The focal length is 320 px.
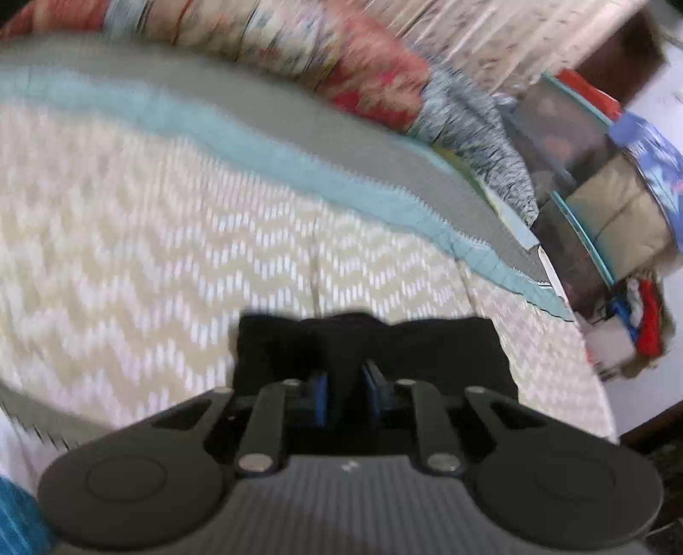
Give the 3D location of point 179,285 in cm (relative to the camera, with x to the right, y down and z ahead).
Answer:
(-11.2, -0.5, 19.0)

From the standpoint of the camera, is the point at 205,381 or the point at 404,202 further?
the point at 404,202

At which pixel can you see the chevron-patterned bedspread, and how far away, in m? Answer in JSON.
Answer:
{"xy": [150, 239], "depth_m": 0.191}

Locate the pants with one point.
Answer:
[367, 346]

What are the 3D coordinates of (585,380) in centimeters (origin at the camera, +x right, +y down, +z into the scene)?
(45.2, 16.8, 46.9)

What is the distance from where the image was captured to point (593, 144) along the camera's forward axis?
755 millimetres

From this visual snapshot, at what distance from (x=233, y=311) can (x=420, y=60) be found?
0.639 m

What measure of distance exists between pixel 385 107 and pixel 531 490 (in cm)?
63.1

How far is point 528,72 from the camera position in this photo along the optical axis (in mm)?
982

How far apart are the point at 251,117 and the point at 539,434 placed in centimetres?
42.8

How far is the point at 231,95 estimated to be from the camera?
1.172 ft

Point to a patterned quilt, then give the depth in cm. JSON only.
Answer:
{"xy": [299, 47], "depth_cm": 40.6}

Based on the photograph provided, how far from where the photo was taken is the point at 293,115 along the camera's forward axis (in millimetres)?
418

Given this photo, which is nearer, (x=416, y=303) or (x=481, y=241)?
(x=416, y=303)

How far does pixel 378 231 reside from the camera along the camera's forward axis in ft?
1.166

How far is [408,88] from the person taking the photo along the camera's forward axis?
52.7cm

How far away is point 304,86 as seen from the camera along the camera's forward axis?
0.477m

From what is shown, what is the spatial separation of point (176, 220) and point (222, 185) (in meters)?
0.069

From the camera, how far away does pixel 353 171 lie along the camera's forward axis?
41.1cm

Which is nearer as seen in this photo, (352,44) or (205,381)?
(205,381)
